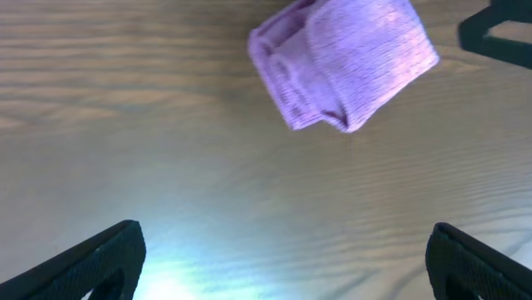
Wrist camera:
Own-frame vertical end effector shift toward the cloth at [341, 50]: up
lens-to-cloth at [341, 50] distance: 10 inches
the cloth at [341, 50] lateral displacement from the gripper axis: 2 inches right
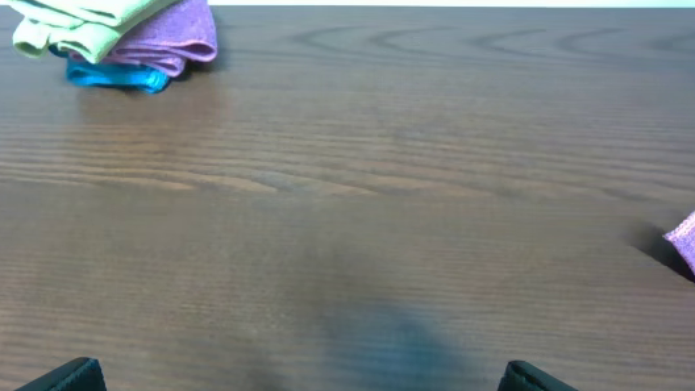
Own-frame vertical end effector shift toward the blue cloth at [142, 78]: up
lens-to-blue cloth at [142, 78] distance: 16 inches
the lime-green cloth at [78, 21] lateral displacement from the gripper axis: 7 inches left
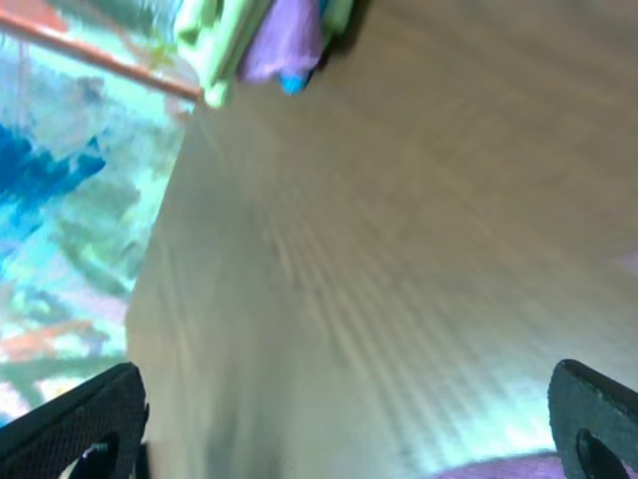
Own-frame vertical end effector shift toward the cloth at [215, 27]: up
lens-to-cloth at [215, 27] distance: 14 inches
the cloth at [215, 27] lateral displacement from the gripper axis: 4 inches left
